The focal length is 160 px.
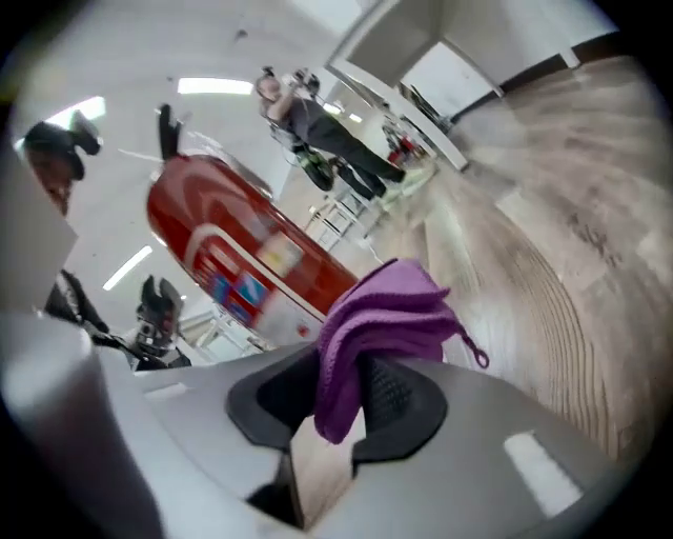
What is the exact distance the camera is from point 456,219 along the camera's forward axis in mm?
353

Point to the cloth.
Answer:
(385, 315)

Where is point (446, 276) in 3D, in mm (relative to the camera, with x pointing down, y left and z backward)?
(20, -204, -274)

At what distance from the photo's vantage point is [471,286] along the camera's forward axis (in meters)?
0.210

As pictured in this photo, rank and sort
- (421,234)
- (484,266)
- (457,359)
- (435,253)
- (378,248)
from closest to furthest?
(457,359) < (484,266) < (435,253) < (421,234) < (378,248)

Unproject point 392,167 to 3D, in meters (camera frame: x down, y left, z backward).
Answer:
(-0.639, -0.340, -0.912)

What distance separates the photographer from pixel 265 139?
10.183 ft

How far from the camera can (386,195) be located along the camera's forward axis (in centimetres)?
122.0

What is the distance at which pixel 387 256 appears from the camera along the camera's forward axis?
0.600m

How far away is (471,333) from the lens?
16.5cm

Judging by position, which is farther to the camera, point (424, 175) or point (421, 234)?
point (424, 175)

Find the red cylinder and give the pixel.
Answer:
[243, 248]

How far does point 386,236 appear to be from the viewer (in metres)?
0.801

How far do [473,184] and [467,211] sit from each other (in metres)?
0.139

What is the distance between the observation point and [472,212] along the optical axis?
309 mm

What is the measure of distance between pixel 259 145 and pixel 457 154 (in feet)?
15.113

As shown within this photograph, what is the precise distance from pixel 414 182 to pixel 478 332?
3.345ft

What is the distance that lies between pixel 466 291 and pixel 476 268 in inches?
1.76
